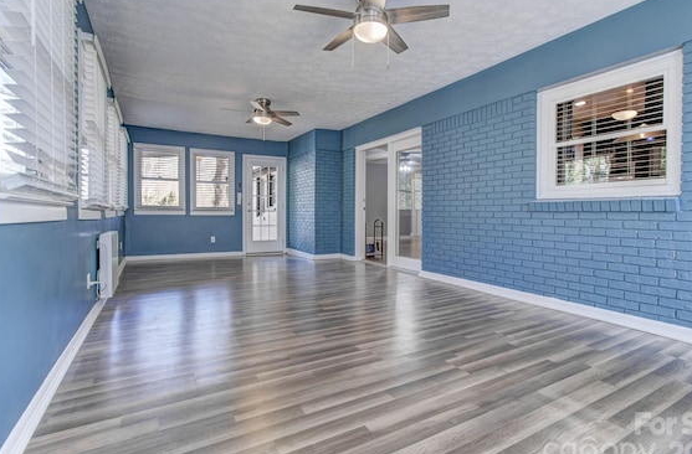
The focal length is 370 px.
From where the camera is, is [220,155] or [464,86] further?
[220,155]

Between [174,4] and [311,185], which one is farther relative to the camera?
[311,185]

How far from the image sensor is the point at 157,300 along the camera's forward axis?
13.5ft

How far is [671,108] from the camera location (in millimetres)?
2798

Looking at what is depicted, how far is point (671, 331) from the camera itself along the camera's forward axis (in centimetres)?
275

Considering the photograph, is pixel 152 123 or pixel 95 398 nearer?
pixel 95 398

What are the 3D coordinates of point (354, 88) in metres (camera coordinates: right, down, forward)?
(0.13, -1.92, 5.13)

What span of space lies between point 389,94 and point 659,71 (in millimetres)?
3230

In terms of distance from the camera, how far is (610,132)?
3249 mm

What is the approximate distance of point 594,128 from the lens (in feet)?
11.1

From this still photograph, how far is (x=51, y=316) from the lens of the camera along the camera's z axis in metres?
2.11

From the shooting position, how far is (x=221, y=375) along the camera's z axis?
2.23 metres

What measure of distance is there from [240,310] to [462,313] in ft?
7.02

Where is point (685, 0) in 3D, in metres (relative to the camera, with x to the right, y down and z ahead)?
(2.56, -1.71, 2.65)

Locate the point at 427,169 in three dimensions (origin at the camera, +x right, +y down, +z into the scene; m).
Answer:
(1.20, -0.84, 5.34)

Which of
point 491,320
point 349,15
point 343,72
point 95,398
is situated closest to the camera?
point 95,398

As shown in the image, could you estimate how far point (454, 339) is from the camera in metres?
2.78

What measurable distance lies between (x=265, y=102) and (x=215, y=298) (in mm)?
2858

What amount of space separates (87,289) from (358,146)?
515cm

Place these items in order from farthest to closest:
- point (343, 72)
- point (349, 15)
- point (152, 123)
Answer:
point (152, 123), point (343, 72), point (349, 15)

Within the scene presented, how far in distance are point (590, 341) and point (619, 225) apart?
111cm

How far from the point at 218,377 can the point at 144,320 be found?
155cm

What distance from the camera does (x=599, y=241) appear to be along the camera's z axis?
3.26 metres
